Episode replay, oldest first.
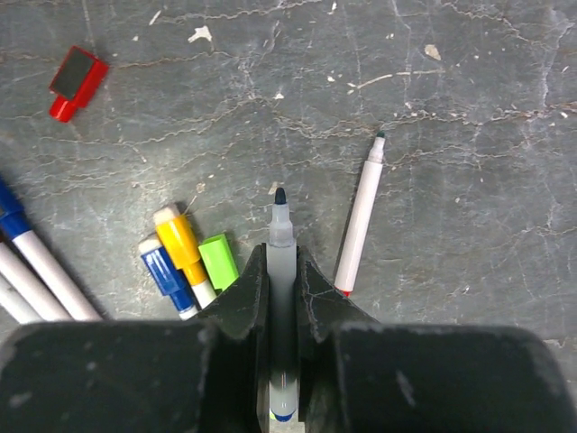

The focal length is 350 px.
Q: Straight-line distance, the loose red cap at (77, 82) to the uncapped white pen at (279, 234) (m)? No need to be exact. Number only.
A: 0.12
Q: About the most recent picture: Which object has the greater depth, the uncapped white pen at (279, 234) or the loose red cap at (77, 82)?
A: loose red cap
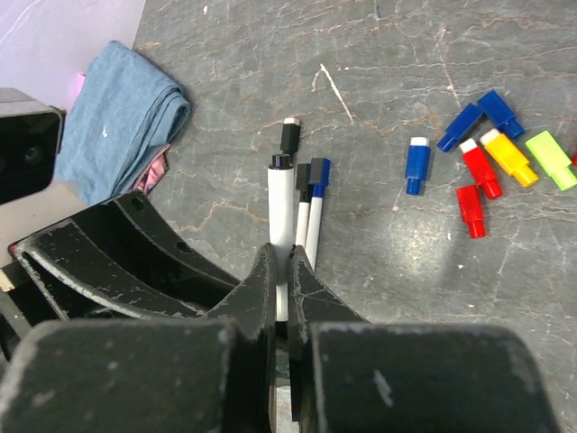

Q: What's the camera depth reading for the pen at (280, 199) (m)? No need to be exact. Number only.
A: 0.14
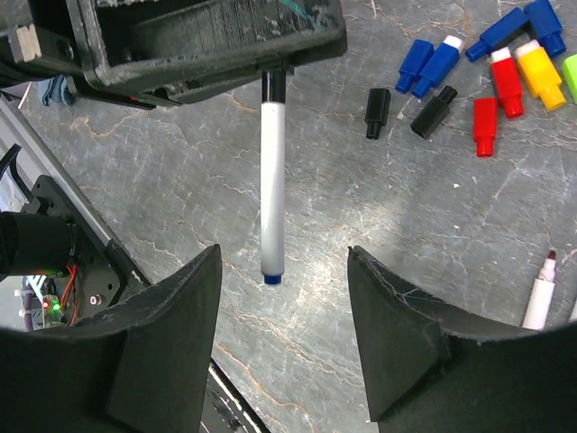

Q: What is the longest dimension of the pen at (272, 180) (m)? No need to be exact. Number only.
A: 0.08
